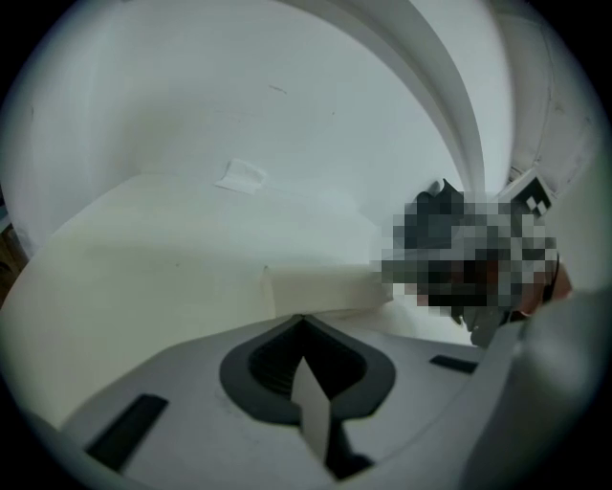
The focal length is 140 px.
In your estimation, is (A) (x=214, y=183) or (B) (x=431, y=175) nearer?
(A) (x=214, y=183)

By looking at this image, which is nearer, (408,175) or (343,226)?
(343,226)

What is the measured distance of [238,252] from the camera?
185 mm

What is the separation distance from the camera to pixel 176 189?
24.6 cm

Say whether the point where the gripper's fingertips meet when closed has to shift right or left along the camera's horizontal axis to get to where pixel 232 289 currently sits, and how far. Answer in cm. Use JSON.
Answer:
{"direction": "left", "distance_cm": 8.6}

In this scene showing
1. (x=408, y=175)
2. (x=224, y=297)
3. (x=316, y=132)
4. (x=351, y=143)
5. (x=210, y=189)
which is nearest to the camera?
(x=224, y=297)

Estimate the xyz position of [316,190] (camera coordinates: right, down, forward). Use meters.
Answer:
(0.034, -0.188, 0.487)

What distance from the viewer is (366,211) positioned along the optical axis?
634 mm

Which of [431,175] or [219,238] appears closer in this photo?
[219,238]

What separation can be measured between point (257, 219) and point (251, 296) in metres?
0.16

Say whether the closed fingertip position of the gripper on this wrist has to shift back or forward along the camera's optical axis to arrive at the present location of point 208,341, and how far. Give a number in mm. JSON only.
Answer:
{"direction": "back", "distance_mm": 50}

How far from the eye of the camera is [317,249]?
0.874ft

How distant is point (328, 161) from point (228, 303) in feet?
1.56

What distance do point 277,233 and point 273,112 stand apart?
0.33m

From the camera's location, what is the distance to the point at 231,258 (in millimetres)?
171

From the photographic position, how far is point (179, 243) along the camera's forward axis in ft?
0.50

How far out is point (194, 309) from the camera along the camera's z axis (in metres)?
0.11

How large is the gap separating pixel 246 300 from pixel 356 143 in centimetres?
54.4

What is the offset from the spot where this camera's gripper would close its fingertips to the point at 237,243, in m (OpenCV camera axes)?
(-0.107, -0.055, 0.087)

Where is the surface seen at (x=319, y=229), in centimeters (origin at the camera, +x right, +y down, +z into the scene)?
(3.1, -3.5, 32.8)

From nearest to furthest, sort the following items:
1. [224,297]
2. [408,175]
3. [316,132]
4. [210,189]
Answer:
[224,297]
[210,189]
[316,132]
[408,175]

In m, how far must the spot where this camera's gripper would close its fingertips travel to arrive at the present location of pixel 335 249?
0.19

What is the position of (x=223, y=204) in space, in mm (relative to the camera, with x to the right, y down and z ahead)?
(-169, -82, 264)

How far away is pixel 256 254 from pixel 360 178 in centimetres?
50.5

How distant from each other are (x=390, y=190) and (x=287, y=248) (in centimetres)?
63.0

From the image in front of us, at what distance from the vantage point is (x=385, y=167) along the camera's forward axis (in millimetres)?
516

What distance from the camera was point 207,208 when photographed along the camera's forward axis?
0.773ft
